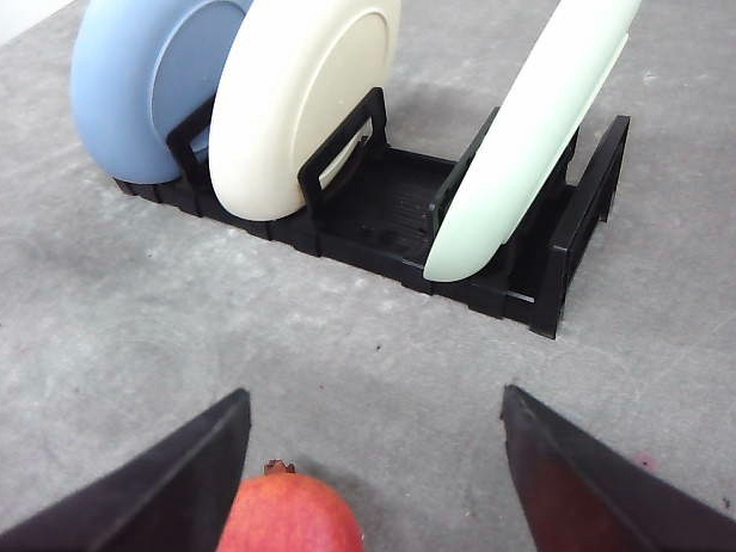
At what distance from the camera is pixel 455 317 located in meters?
0.348

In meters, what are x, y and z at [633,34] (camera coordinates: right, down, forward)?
(0.253, -0.230, 0.514)

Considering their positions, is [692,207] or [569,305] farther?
[692,207]

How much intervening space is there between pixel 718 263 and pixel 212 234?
0.366 m

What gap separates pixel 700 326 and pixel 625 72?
268mm

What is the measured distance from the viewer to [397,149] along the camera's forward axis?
0.458 meters

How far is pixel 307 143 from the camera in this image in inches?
13.71

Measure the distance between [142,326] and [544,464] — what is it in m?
0.353

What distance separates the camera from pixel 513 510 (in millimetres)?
271

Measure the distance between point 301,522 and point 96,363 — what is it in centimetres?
22.3

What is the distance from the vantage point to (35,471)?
0.328 meters

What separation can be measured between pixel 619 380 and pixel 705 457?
5.3cm

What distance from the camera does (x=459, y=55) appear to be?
54.9 cm

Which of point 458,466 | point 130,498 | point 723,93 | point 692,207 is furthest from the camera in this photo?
point 723,93

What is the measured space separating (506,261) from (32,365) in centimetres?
33.3

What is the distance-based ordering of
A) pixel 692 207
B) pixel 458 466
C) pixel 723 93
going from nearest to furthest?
pixel 458 466
pixel 692 207
pixel 723 93

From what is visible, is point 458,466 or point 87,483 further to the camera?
point 87,483

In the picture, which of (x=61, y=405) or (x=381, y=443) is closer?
(x=381, y=443)

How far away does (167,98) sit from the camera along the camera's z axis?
39.4 centimetres

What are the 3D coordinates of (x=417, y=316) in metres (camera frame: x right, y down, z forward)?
(0.033, 0.027, 0.356)

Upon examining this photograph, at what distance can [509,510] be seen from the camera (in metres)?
0.267

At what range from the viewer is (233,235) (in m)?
0.444

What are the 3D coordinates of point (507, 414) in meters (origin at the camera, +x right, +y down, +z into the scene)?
(0.030, 0.030, 0.116)
